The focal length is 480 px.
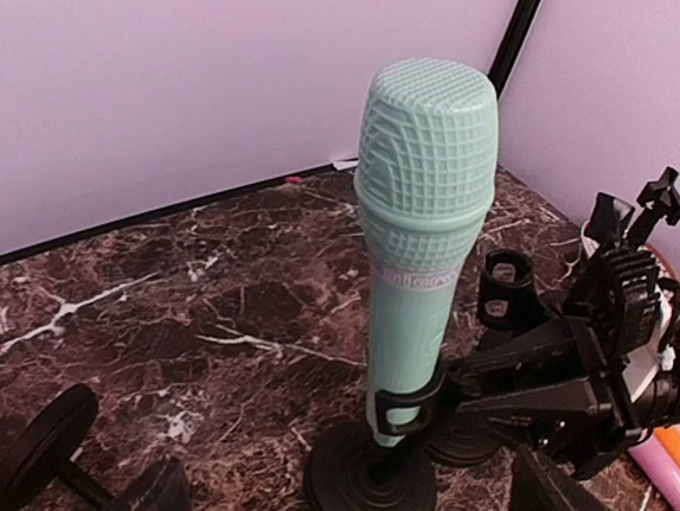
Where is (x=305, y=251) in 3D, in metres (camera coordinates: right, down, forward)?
(-0.040, -0.005, 0.549)

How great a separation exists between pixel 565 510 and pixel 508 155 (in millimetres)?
938

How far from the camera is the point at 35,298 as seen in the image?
0.400 metres

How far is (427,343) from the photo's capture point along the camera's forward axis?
19.2 cm

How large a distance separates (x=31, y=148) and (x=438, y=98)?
0.433 meters

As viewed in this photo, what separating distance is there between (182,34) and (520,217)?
0.564 metres

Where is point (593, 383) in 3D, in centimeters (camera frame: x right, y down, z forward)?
(14.0, 7.2, 23.4)

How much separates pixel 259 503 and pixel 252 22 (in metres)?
0.467

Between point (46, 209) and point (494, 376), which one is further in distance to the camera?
point (46, 209)

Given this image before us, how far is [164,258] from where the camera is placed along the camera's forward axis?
0.485m

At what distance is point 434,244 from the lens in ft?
0.472

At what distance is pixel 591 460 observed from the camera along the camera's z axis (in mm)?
234

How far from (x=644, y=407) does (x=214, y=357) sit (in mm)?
347

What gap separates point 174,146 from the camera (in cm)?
51.9

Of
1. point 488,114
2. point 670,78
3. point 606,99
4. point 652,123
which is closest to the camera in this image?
point 488,114

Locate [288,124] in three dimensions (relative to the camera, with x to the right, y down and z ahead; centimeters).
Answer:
(-6.8, -17.2, 61.4)

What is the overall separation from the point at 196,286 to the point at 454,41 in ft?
1.861

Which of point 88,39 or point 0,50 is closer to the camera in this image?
point 0,50

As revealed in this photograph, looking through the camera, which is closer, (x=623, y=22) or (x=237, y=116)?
(x=237, y=116)

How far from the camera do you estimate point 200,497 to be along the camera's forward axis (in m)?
0.322

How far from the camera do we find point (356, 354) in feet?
1.513

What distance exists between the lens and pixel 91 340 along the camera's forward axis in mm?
391

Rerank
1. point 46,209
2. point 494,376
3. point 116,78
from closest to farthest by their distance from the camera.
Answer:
point 494,376 < point 116,78 < point 46,209
